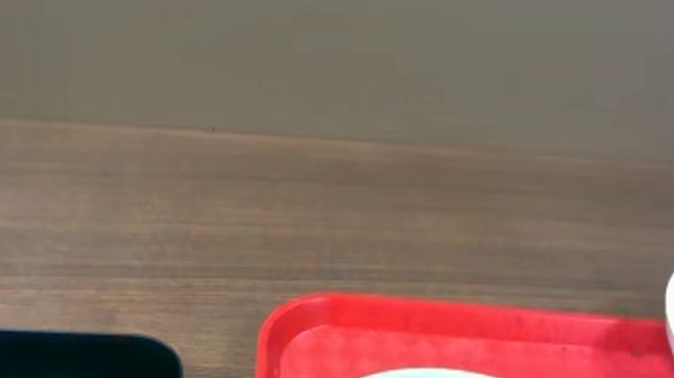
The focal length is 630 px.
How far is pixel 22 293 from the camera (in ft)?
1.21

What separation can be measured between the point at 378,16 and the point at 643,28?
24.5cm

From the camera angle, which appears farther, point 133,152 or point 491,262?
point 133,152

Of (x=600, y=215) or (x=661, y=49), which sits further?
(x=661, y=49)

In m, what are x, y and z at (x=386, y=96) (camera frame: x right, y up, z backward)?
(0.046, 0.089, -0.620)

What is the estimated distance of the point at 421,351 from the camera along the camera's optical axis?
372 mm

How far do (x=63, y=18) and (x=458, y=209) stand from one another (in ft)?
1.27

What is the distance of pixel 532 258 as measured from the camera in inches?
19.18

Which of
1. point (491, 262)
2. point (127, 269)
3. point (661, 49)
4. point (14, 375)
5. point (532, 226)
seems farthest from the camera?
point (661, 49)

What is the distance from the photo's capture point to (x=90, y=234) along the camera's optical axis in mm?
434

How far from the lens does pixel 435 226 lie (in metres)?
0.51

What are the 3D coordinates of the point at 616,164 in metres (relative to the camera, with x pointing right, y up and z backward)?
(0.273, 0.024, -0.660)

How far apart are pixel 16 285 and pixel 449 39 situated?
16.76 inches

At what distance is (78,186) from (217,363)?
229mm

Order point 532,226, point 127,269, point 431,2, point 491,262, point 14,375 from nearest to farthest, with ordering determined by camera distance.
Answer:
point 14,375 → point 127,269 → point 491,262 → point 532,226 → point 431,2

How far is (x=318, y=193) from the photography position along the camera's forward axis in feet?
1.74

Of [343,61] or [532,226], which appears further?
[343,61]

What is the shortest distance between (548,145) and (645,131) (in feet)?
0.32

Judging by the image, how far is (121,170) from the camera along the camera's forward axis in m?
0.52

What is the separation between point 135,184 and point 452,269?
0.843 feet

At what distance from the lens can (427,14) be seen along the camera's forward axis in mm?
586

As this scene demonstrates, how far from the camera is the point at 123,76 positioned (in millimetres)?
580

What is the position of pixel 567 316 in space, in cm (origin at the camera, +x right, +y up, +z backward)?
(13.7, -7.7, -39.8)
